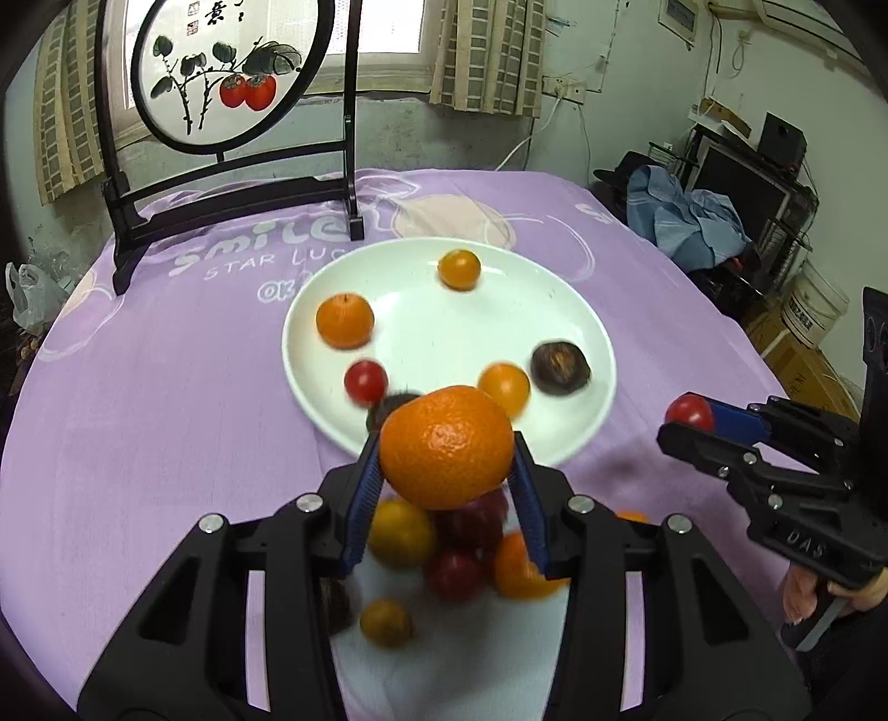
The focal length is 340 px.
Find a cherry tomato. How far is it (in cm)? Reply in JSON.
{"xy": [365, 379], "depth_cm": 20.7}
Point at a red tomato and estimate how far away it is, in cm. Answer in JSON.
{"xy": [689, 409], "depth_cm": 13.0}
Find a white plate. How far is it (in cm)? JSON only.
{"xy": [436, 336], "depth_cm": 27.7}
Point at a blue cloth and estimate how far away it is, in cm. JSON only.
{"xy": [698, 229], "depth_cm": 78.2}
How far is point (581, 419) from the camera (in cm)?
21.5
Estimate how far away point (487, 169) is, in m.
1.048
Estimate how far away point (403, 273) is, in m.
0.319
